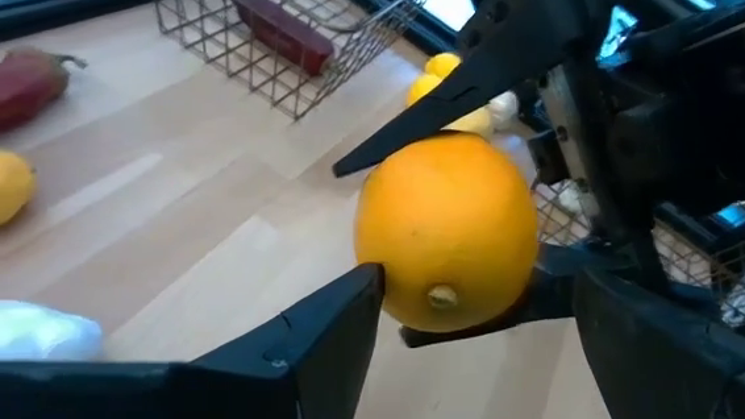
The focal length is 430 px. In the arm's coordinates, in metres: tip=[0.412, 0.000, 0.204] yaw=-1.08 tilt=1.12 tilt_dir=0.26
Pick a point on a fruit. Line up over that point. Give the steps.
Fruit: at (448, 232)
Going straight down, the gripper lands at: (464, 284)
Offset right in the image ≈ -0.008 m
Offset up in the image ≈ 0.008 m
Image right, in the arm's axes = (cos(yaw), sin(yaw)) = (cos(-1.08), sin(-1.08)) = (0.471, -0.882)
Image up, in the arm's axes = (-sin(yaw), cos(yaw)) = (0.882, 0.471)
Move = offset right * image right + offset up * image up = -0.008 * (0.471, -0.882) + 0.008 * (0.882, 0.471) = (0.003, 0.011) m
Goal = tip + move = (0.412, 0.000) + (0.003, 0.011) = (0.415, 0.011) m
Distance to move = sqrt(0.003^2 + 0.011^2) = 0.011 m
Already lined up (within 0.02 m)? 0.011 < 0.02, so yes
